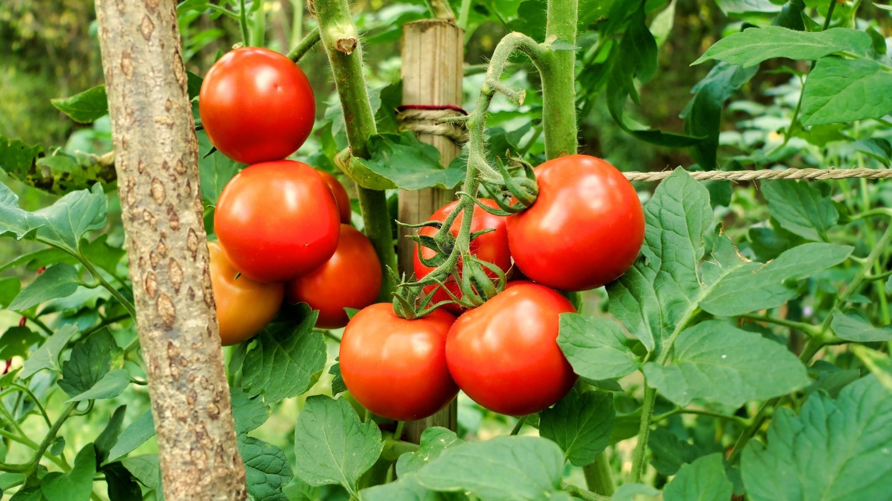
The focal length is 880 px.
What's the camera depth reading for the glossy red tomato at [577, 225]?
16.3in
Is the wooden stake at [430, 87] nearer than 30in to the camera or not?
yes
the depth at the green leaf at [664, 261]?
17.4in
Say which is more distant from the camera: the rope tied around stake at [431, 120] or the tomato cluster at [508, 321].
the rope tied around stake
